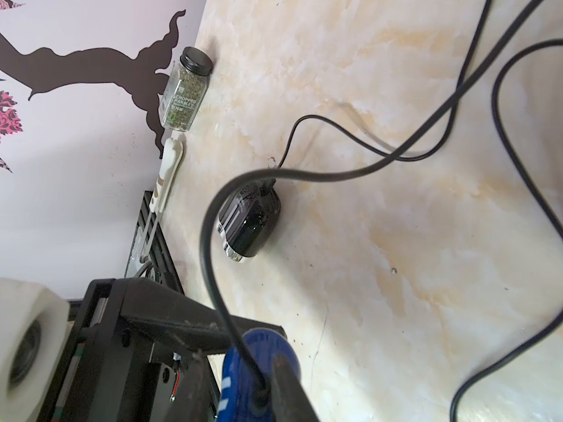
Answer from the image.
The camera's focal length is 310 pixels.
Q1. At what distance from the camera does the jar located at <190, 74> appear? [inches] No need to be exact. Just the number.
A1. 16

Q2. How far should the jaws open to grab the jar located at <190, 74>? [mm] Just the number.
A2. 53

